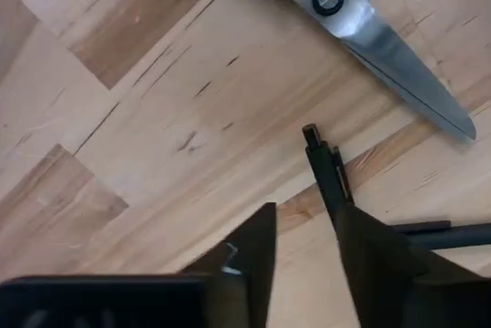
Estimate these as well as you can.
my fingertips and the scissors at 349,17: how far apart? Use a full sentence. The scissors at 349,17 lie roughly 7.2 cm from the fingertips.
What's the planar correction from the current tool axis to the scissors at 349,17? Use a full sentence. The in-plane displacement from the gripper axis to the scissors at 349,17 amounts to 1.2 cm to the right and 6.9 cm up.
